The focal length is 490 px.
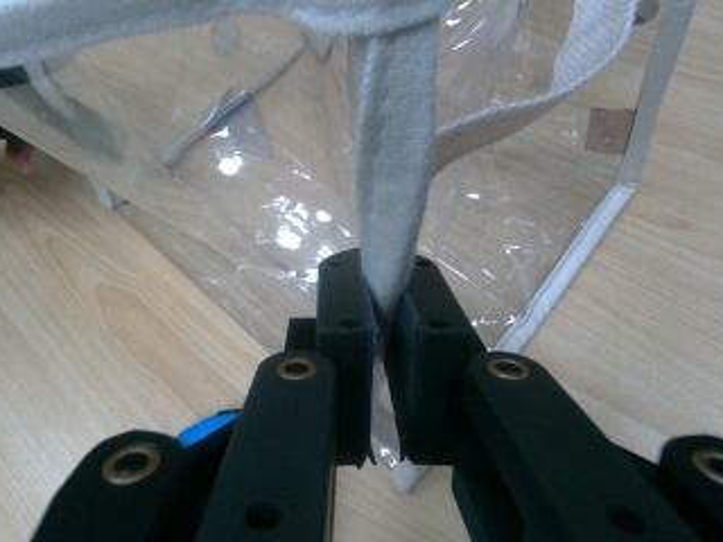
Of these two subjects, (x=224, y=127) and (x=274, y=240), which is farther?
(x=224, y=127)

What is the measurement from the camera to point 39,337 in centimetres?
26.0

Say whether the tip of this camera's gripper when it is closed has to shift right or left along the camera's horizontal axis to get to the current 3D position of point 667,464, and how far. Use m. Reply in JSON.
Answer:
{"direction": "right", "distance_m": 0.037}

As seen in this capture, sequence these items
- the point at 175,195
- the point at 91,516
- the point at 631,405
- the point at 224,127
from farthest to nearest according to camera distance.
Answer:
1. the point at 224,127
2. the point at 175,195
3. the point at 631,405
4. the point at 91,516

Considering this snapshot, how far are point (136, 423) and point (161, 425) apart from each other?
1.3 centimetres

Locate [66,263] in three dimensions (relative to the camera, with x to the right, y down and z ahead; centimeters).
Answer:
(-18.0, -0.5, 28.6)

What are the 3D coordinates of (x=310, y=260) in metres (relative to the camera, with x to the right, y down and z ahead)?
(-0.029, -0.006, 0.273)

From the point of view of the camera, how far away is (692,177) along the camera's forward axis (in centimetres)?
28.7

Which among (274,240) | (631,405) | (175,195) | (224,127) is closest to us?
(631,405)

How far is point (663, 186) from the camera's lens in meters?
0.285

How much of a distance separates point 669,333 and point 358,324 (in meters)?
0.216

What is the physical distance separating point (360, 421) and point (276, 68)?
1.094ft

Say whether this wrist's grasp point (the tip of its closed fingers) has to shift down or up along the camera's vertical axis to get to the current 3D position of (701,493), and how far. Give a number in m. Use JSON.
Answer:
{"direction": "down", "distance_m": 0.018}

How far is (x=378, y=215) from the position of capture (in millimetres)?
86

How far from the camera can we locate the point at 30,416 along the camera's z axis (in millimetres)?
237

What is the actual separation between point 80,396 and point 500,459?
0.243 m

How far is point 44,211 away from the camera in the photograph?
0.309 metres

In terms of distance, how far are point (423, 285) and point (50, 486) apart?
0.729 feet

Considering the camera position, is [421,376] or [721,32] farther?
[721,32]

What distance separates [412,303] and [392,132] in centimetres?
3.1

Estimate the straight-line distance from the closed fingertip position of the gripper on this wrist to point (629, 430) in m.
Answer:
0.168

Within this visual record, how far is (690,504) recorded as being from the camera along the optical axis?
5.8cm

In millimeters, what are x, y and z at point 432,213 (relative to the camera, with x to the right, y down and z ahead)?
(40, -33, 285)

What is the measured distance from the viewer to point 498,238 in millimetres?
274

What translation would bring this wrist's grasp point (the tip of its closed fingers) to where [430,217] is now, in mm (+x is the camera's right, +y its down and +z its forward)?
(38, -37, 170)

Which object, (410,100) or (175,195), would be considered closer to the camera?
(410,100)

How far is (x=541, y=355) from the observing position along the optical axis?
239 millimetres
